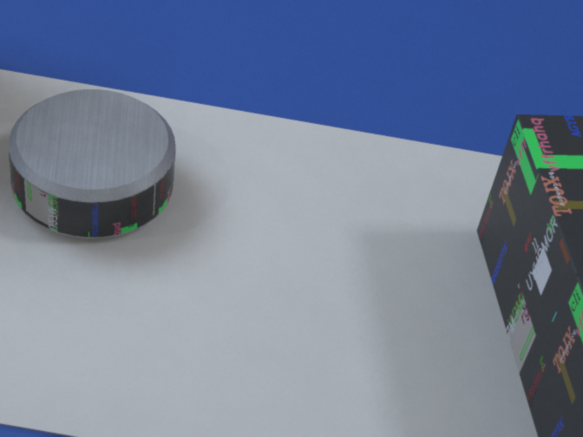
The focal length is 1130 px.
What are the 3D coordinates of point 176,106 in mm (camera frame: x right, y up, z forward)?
(-67, 66, 659)

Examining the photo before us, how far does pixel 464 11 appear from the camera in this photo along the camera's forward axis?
76.6 centimetres

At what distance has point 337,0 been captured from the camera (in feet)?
2.482

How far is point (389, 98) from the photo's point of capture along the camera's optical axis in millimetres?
690

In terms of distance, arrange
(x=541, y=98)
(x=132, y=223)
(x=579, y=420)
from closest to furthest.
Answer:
(x=579, y=420)
(x=132, y=223)
(x=541, y=98)

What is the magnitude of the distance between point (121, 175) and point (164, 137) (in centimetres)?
3.7

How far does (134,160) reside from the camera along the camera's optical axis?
0.572 meters

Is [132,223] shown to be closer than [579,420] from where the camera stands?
No

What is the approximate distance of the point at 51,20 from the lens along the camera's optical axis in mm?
704

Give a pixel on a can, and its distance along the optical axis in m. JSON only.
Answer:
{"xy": [92, 163], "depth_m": 0.567}

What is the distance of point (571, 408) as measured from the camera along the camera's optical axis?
1.598 feet

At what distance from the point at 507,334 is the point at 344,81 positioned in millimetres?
208

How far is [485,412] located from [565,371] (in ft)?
0.175

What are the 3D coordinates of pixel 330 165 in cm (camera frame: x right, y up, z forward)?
(2.2, 3.0, 63.9)

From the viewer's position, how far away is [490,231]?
593 mm

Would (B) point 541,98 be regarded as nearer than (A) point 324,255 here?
No

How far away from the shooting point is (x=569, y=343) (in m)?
0.490
